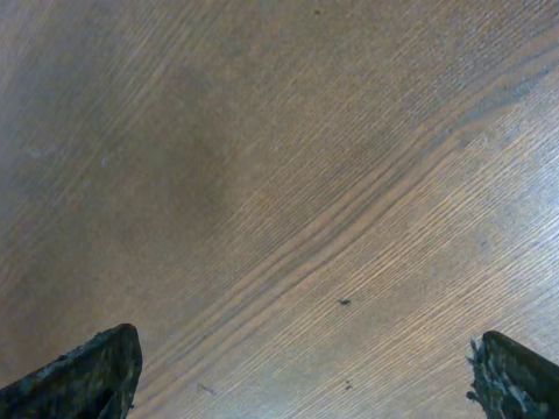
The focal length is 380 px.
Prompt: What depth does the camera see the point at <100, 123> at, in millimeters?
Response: Approx. 295mm

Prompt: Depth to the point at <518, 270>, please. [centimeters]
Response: Approx. 22.0cm

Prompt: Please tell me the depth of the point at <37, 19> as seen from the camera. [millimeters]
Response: Approx. 298mm

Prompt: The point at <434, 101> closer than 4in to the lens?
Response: Nope

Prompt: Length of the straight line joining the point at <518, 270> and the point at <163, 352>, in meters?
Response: Approx. 0.268m

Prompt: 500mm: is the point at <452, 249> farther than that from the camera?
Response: Nope

